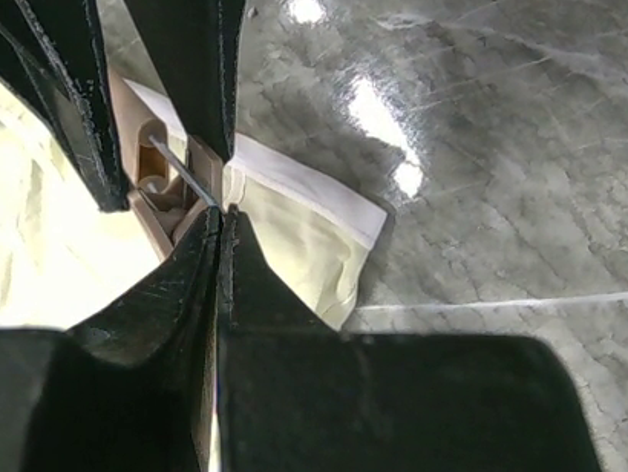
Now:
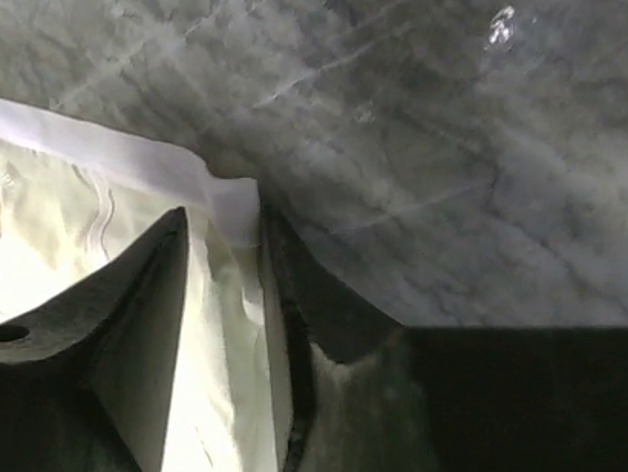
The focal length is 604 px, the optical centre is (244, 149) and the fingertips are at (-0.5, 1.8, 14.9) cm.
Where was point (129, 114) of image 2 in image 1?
[257, 119]
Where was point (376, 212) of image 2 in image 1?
[415, 195]
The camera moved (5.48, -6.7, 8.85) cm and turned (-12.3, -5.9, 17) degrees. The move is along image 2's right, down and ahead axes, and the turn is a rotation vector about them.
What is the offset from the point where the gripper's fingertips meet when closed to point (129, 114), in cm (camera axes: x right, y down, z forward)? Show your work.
Same point in image 1: (257, 119)
Lens distortion: small
Without the rotation = (257, 119) rotated by (12.3, 5.9, -17) degrees = (291, -25)
Shift in x = 291 - 129 = 162 px
Pixels from centre = 291 - 244 = 47 px
Depth = (focal length · move right - pixels from centre · move ahead) / shift = (604 · 5.48 - 47 · 8.85) / 162 = (3309.92 - 415.95) / 162 = 2893.97 / 162 = 17.9 cm
Right of the camera = (x - centre x) · depth / focal length = (129 - 244) · 17.9 / 604 = -3.4 cm
Down from the camera = (y - centre y) · depth / focal length = (114 - 149) · 17.9 / 604 = -1.0 cm
Offset = (right, down, depth) - fingertips = (-3.4, -1.0, 17.9) - (-0.5, 1.8, 14.9) = (-2.9, -2.8, 3.0) cm
Between the fingers? no
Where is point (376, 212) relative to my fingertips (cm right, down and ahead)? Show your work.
Same point in image 1: (415, 195)
Lens distortion: small
Without the rotation = (415, 195) rotated by (12.3, 5.9, -17) degrees = (474, 1)
Shift in y = 1 - 212 = -211 px
Pixels from centre = 1 - 149 = -148 px
Depth = (focal length · move down - pixels from centre · move ahead) / shift = (604 · (-6.7) - (-148) · 8.85) / (-211) = (-4046.8 - (-1309.8)) / (-211) = -2737 / (-211) = 13.0 cm
Right of the camera = (x - centre x) · depth / focal length = (376 - 244) · 13.0 / 604 = 2.8 cm
Down from the camera = (y - centre y) · depth / focal length = (212 - 149) · 13.0 / 604 = 1.4 cm
Offset = (right, down, depth) - fingertips = (2.8, 1.4, 13.0) - (-0.5, 1.8, 14.9) = (3.3, -0.4, -1.9) cm
Between the fingers? maybe
